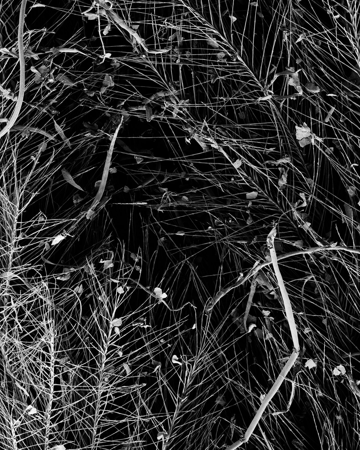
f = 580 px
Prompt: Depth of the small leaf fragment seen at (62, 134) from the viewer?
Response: 77.3cm

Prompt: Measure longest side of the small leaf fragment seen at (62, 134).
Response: 4.2cm

